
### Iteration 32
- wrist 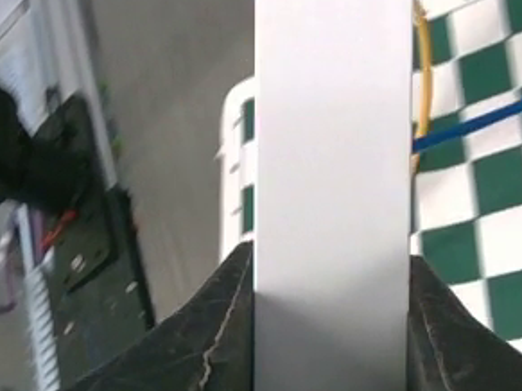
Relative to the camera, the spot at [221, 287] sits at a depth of 120 millimeters.
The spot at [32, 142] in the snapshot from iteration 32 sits 676 millimeters from the camera.

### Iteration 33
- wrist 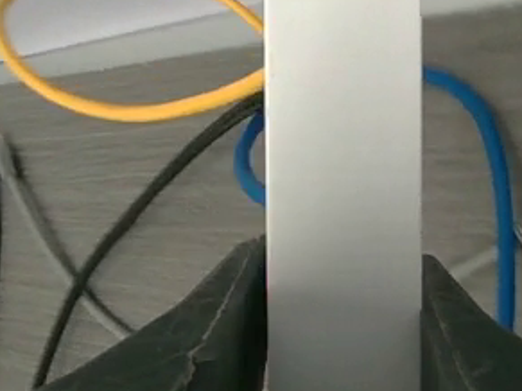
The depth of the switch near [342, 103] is 114 millimeters.
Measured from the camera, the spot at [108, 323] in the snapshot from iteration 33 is 439 millimeters away.
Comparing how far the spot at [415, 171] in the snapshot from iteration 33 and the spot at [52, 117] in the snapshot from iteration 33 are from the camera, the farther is the spot at [52, 117] in the snapshot from iteration 33.
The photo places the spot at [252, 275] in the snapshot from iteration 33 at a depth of 126 millimeters.
